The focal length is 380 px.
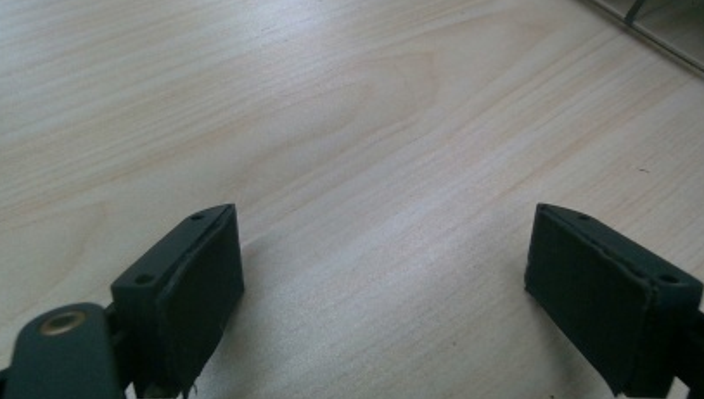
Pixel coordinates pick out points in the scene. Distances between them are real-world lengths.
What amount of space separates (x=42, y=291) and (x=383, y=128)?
115 millimetres

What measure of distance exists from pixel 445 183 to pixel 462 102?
3.7cm

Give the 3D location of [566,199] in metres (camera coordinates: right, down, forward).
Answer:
(0.069, 0.000, 0.120)

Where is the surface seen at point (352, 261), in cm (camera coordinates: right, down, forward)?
(0.0, 1.8, 10.9)

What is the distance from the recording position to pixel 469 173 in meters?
0.12

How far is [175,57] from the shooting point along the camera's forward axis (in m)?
0.15

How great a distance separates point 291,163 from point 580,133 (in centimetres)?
10.2

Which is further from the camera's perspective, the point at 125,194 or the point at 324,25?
the point at 324,25

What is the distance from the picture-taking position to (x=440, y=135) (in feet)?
0.43

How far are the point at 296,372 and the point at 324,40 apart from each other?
0.413 ft

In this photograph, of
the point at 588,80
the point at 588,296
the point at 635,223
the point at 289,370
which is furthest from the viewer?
the point at 588,80

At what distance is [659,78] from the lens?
0.15 metres

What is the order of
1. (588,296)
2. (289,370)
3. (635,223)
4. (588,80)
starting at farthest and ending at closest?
1. (588,80)
2. (635,223)
3. (289,370)
4. (588,296)

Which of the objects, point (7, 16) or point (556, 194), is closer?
point (556, 194)

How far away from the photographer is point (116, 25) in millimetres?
159

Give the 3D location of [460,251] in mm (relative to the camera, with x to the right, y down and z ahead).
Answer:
(32, 15, 111)

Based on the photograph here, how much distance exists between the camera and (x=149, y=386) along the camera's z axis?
0.205 ft

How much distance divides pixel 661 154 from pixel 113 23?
22.0cm

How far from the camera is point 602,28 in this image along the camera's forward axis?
16.2 centimetres

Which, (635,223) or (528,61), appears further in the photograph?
(528,61)

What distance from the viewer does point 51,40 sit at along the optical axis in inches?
6.07

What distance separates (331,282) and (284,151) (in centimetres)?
4.9

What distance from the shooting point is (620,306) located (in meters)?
0.07
